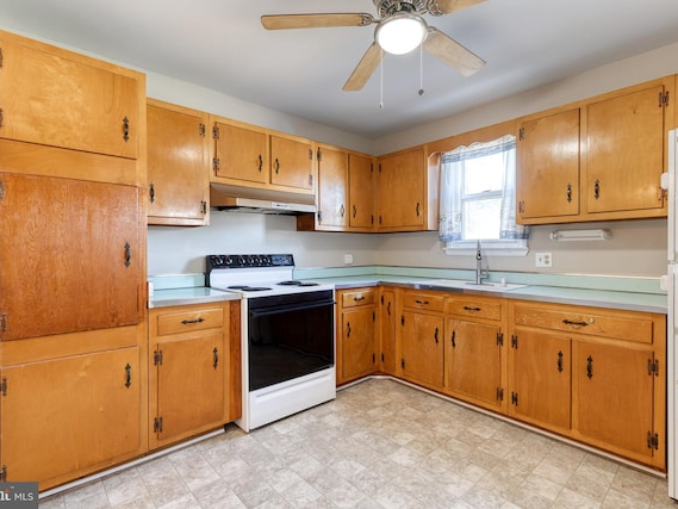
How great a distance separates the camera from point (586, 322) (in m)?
2.14

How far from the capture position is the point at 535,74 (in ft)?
8.79

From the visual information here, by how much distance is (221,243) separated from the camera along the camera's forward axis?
3003 millimetres

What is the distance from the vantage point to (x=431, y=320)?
2.99 m

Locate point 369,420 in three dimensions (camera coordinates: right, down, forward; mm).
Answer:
(228, 1217, 2593)

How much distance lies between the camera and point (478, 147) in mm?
3255

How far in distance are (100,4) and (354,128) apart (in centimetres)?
250

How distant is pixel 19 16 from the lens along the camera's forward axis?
78.5 inches

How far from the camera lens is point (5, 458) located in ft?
5.37

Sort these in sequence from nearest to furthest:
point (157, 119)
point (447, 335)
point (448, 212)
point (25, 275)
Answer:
point (25, 275) → point (157, 119) → point (447, 335) → point (448, 212)

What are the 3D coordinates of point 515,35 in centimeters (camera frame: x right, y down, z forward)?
(109, -135, 218)

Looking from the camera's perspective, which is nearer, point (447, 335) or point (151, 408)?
point (151, 408)

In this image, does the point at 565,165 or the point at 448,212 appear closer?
the point at 565,165

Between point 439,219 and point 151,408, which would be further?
point 439,219

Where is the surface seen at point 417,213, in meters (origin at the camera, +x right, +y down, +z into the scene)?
(0.78, -0.40, 3.52)

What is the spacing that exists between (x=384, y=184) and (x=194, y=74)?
6.70 feet

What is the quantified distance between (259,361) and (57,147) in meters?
1.71

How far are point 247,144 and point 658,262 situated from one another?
3.03 meters

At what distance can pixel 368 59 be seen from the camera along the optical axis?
6.14 feet

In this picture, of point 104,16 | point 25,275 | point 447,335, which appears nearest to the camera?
point 25,275

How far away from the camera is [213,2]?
1.90 meters

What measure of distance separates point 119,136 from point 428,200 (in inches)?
101

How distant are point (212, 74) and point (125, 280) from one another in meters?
1.69
